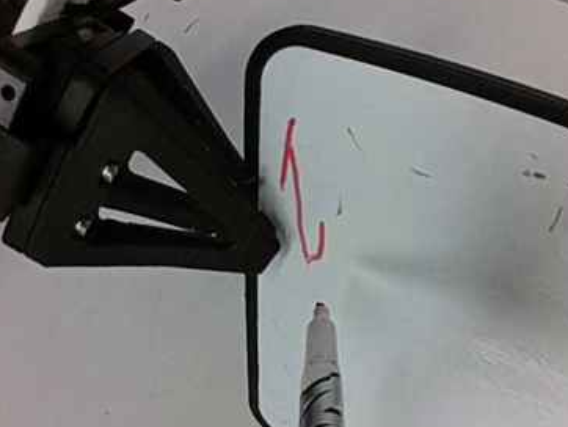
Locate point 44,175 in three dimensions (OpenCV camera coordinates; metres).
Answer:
(-0.071, -0.012, 0.150)

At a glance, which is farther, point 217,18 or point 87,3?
point 217,18

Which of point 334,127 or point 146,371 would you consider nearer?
point 334,127

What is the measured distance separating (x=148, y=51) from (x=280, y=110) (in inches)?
1.99

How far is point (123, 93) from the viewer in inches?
5.87

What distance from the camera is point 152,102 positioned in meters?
0.158

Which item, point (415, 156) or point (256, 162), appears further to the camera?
point (256, 162)

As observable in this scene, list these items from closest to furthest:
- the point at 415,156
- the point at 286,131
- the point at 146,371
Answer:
the point at 415,156, the point at 286,131, the point at 146,371

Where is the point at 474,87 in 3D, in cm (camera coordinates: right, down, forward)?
(4.6, -3.1, 12.5)

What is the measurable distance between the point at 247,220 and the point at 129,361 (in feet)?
0.664

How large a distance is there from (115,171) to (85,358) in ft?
0.753

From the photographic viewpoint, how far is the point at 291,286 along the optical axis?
0.198 meters

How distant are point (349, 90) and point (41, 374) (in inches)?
12.21

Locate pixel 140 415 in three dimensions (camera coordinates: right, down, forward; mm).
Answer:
(-91, 125, 314)

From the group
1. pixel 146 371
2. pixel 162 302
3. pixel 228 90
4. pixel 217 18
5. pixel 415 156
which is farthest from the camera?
pixel 217 18

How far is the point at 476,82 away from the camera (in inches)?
4.90

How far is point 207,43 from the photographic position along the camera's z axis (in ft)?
1.604

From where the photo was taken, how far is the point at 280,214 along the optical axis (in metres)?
0.183

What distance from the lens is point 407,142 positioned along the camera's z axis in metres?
0.143

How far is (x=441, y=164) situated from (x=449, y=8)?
372 mm

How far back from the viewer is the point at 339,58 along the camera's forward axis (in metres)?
0.142

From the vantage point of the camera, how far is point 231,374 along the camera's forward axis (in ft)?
1.040

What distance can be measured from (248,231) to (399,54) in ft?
0.259
